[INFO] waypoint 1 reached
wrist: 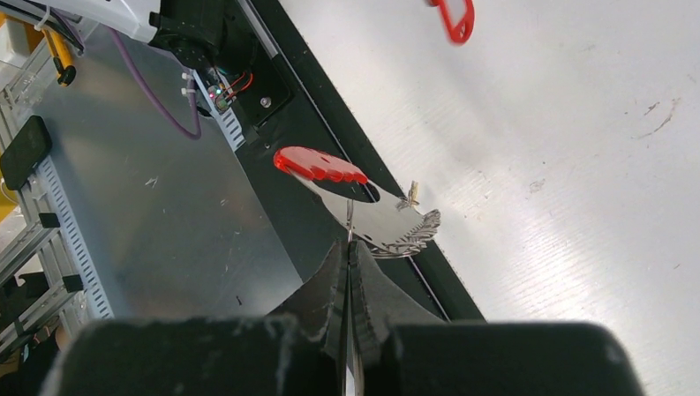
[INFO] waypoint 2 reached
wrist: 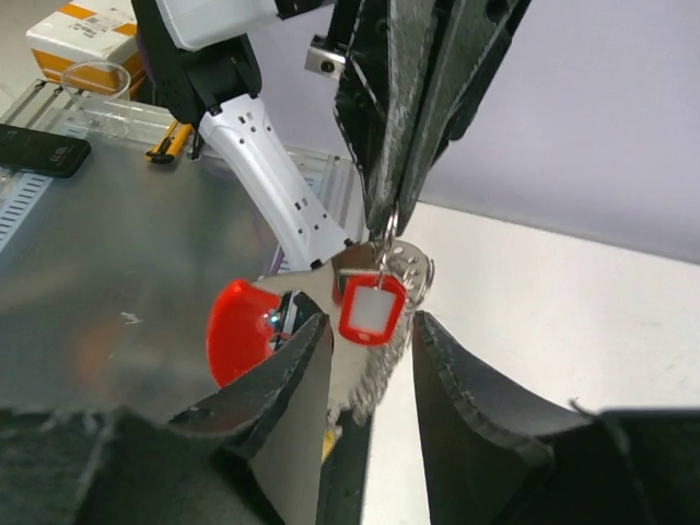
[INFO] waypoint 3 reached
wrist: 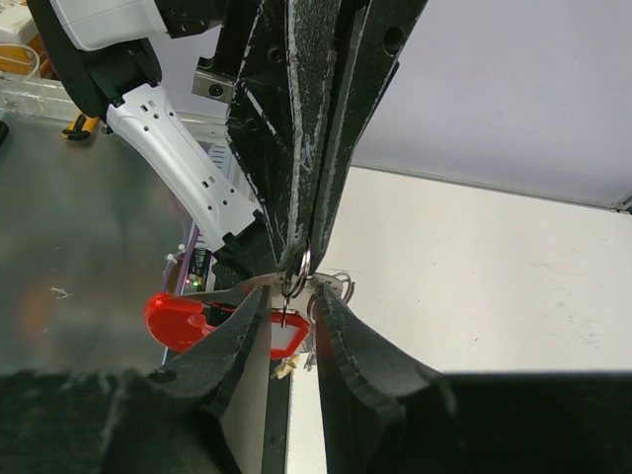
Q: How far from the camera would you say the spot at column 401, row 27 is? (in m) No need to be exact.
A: About 0.14 metres
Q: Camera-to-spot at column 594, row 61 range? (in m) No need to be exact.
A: About 0.63 metres
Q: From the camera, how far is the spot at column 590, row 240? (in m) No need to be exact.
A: About 0.80 metres
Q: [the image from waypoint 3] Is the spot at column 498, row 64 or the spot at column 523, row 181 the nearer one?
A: The spot at column 498, row 64
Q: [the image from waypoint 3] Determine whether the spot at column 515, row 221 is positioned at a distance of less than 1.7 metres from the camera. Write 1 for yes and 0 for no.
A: 1
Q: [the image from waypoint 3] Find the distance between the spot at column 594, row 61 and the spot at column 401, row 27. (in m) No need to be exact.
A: About 0.65 metres
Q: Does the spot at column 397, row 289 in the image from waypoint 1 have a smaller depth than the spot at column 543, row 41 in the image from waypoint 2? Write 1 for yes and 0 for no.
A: 1
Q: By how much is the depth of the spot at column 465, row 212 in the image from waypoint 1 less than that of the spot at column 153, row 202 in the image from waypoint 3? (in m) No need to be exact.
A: 0.24 metres
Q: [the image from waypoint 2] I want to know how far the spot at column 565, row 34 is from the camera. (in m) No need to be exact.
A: About 0.58 metres
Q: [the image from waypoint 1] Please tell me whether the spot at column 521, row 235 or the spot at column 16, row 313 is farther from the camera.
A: The spot at column 16, row 313
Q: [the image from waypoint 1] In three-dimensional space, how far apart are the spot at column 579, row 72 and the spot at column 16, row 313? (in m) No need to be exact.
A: About 0.96 metres
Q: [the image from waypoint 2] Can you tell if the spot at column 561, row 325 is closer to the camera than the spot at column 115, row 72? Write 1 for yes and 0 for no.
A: 1
